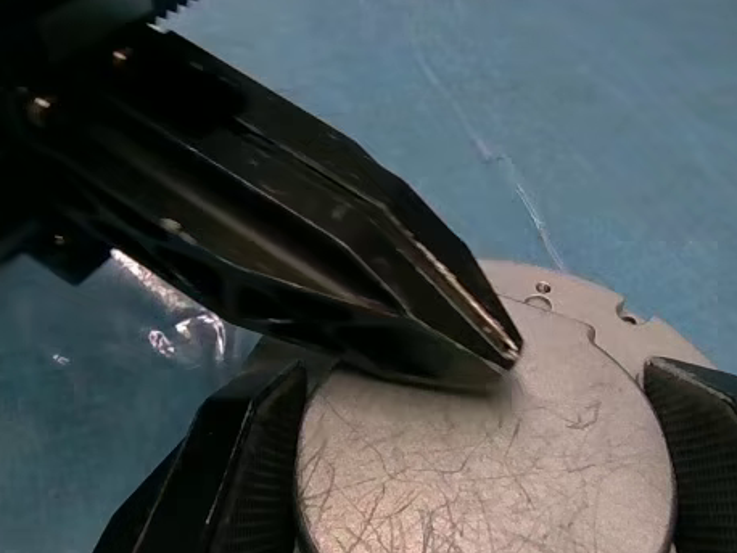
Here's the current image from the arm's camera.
- point (x=444, y=415) depth estimate: 9.2 centimeters
- point (x=338, y=518) depth estimate: 8.0 centimeters
- point (x=95, y=198) depth estimate: 9.1 centimeters
- point (x=599, y=121) depth estimate: 22.3 centimeters
- point (x=601, y=494) depth estimate: 8.2 centimeters
- point (x=361, y=92) depth estimate: 23.2 centimeters
